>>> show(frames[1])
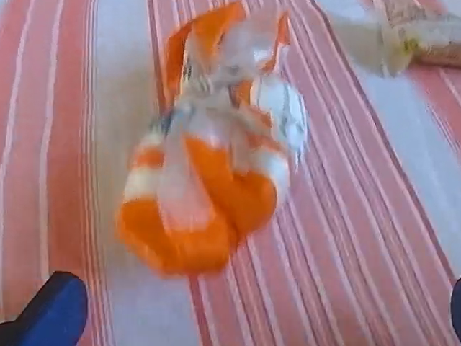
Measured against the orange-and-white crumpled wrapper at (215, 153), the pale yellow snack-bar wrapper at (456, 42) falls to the right in the image.
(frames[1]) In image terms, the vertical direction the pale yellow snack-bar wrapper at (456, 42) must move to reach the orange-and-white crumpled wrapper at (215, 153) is down.
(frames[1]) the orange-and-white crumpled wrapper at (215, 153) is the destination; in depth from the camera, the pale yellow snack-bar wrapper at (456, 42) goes closer
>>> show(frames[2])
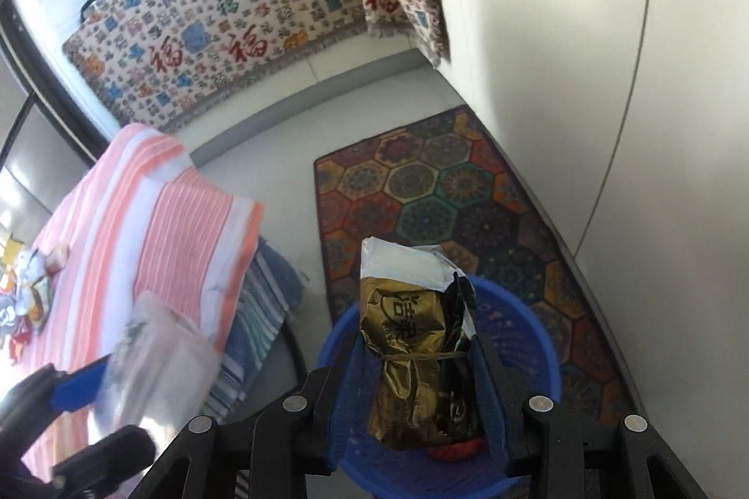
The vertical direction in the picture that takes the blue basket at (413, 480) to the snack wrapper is up.
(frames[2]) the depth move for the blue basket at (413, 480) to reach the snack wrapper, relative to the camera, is closer
